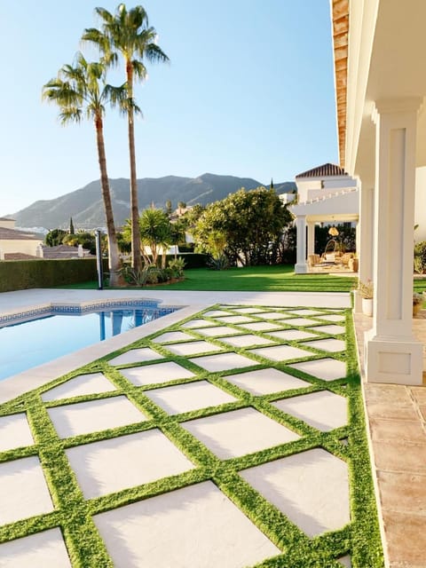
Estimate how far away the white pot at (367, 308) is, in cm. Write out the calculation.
Endpoints: (367, 298), (367, 316)
True span ≈ 32.2 cm
Span in the image = 316 - 298 = 18 px
Focal length ≈ 410 px
Depth = focal length × true span / span in the image = 410 × 32.2 / 18 = 733.4 cm
